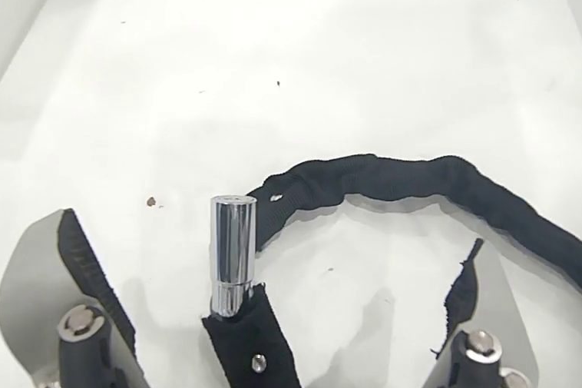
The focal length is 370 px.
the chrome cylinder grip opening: 0.7 inches
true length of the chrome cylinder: 2.0 inches
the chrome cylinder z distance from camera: 5.7 inches
